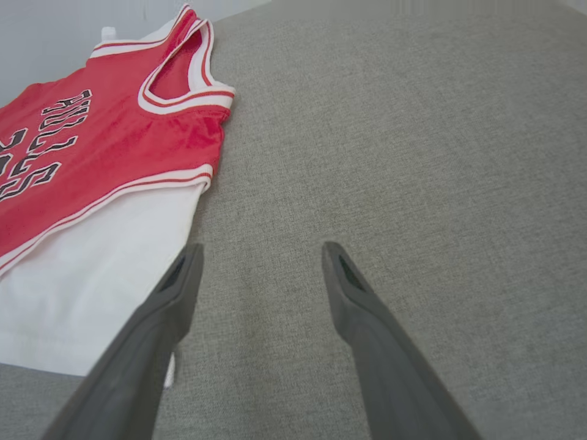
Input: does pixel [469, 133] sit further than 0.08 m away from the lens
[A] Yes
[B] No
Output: A
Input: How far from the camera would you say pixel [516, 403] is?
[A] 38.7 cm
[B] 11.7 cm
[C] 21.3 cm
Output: B
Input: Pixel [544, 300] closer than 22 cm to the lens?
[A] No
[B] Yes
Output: B
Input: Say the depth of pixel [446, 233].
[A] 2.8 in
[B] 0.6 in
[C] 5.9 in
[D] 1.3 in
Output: C
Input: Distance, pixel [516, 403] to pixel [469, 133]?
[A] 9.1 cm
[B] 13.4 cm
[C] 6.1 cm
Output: B
